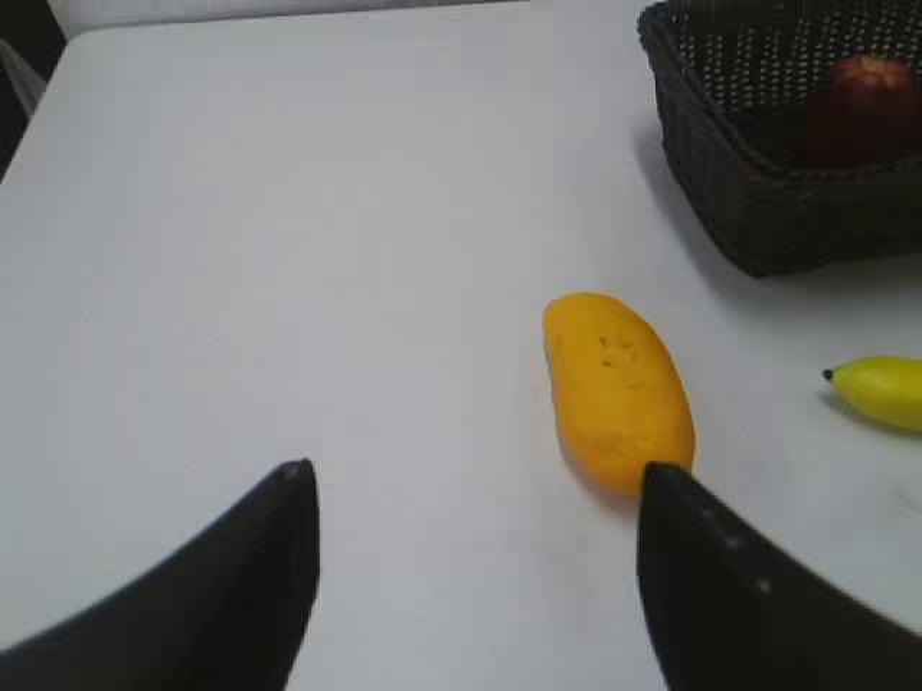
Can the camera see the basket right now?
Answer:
yes
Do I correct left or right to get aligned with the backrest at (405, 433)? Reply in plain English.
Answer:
I can't find the backrest in this picture.
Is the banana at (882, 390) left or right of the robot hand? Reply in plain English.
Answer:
To line up with the banana at (882, 390), the gripper must shift right.
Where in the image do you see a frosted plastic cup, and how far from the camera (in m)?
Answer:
I can't spot any frosted plastic cup.
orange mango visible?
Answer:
yes
